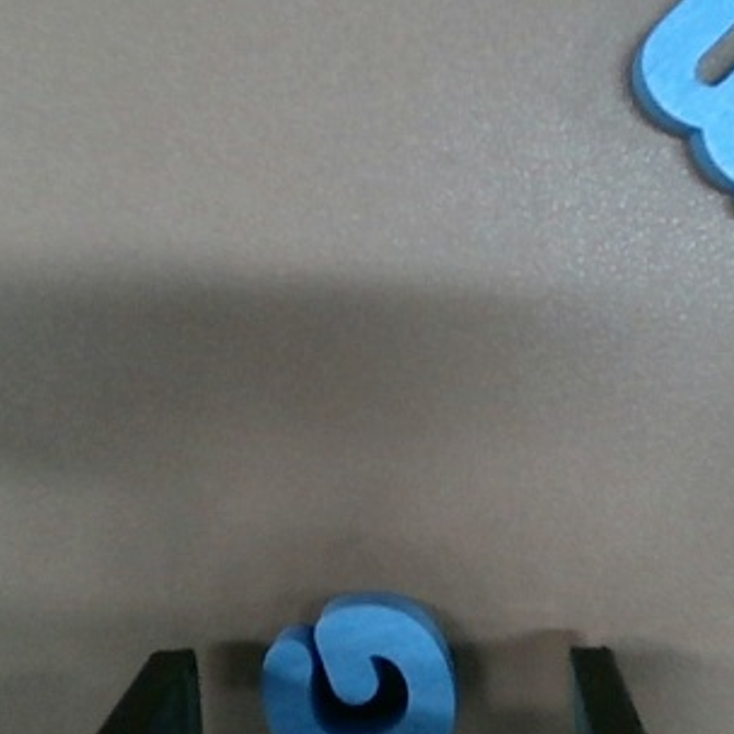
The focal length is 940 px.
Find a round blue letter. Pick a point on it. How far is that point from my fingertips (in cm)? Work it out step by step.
Where the fingertips would meet: pixel (383, 686), depth ~ 16.4 cm
Round blue letter: pixel (360, 691), depth ~ 15.4 cm
Ahead = object depth - fingertip depth = 15.4 - 16.4 = -1.0 cm
Right of the fingertips ~ -0.3 cm
Down from the fingertips ~ -0.3 cm
Distance = sqrt(ahead**2 + right**2 + down**2) = sqrt((-1.0)**2 + (-0.3)**2 + (-0.3)**2) = 1.1 cm
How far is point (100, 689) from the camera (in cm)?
15.9
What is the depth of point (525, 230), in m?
0.15
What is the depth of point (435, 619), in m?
0.16
